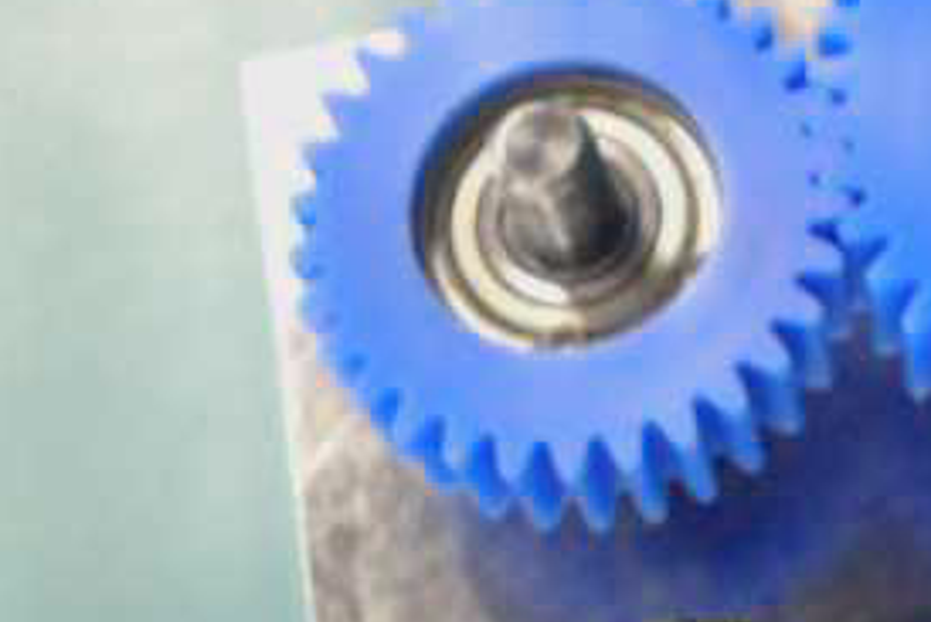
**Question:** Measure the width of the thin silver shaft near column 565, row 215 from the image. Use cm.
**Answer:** The span of the thin silver shaft near column 565, row 215 from edge to edge is 1.2 cm.

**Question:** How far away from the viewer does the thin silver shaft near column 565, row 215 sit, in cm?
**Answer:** The distance between the lens and the thin silver shaft near column 565, row 215 is 23.2 cm.

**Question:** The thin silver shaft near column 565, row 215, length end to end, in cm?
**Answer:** Measured end to end, the thin silver shaft near column 565, row 215 is approximately 1.9 cm.

